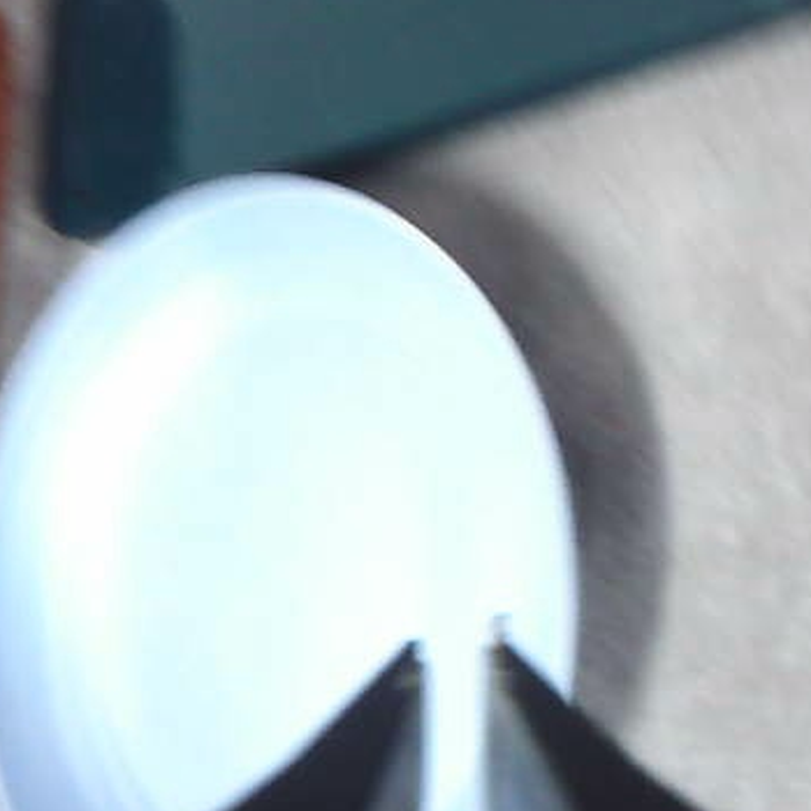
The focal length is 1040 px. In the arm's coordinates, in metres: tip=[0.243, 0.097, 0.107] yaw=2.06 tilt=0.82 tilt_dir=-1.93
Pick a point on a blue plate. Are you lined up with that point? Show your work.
Blue plate: pixel (279, 515)
Where the gripper would land if it went straight down: (760, 707)
Offset right in the image ≈ -0.122 m
Offset up in the image ≈ 0.047 m
Image right, in the arm's axes = (cos(yaw), sin(yaw)) = (cos(2.06), sin(2.06)) = (-0.470, 0.883)
Image up, in the arm's axes = (-sin(yaw), cos(yaw)) = (-0.883, -0.470)
Move = offset right * image right + offset up * image up = -0.122 * (-0.470, 0.883) + 0.047 * (-0.883, -0.470) = (0.016, -0.130) m
Goal = tip + move = (0.243, 0.097) + (0.016, -0.130) = (0.259, -0.033) m
Distance to move = sqrt(0.016^2 + (-0.130)^2) = 0.131 m
Lined up (within 0.02 m)? 0.131 >= 0.02, so no
